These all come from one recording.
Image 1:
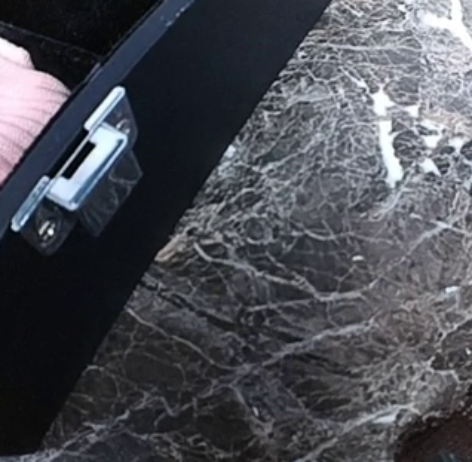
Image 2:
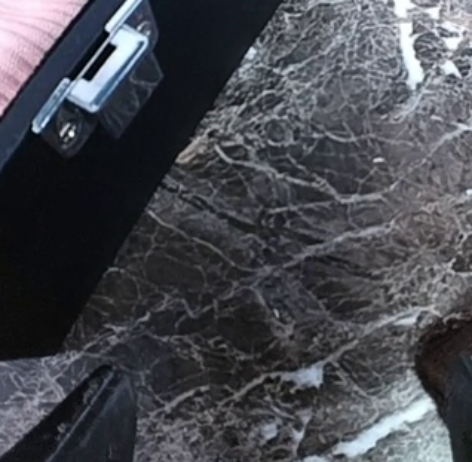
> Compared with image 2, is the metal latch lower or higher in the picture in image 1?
lower
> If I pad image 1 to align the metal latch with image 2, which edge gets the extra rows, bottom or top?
bottom
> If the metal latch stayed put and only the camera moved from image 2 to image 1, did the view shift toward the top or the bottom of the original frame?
the top
